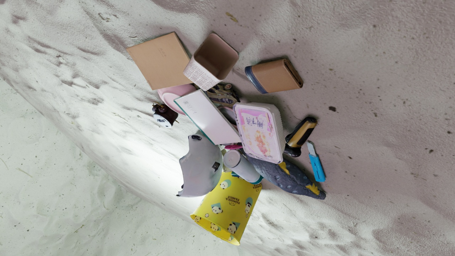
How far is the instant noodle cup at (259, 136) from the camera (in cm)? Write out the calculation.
Opposite edges: (254, 102), (268, 161)
True size ≈ 16.7 cm
Size in the image = √((268 - 254)² + (161 - 102)²) = 61 px
Focal length ≈ 330 px
Depth = focal length · true size / size in the image = 330 · 16.7 / 61 = 90.3 cm
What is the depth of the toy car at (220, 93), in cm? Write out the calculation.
Opposite edges: (216, 84), (231, 108)
True size ≈ 8.0 cm
Size in the image = √((231 - 216)² + (108 - 84)²) = 28 px
Depth = focal length · true size / size in the image = 330 · 8.0 / 28 = 94.3 cm
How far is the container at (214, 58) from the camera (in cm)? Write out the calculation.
Opposite edges: (227, 43), (194, 83)
True size ≈ 12.7 cm
Size in the image = √((227 - 194)² + (83 - 43)²) = 52 px
Depth = focal length · true size / size in the image = 330 · 12.7 / 52 = 80.6 cm
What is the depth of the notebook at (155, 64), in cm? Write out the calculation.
Opposite edges: (140, 71), (188, 55)
True size ≈ 14.3 cm
Size in the image = √((188 - 140)² + (71 - 55)²) = 51 px
Depth = focal length · true size / size in the image = 330 · 14.3 / 51 = 92.5 cm
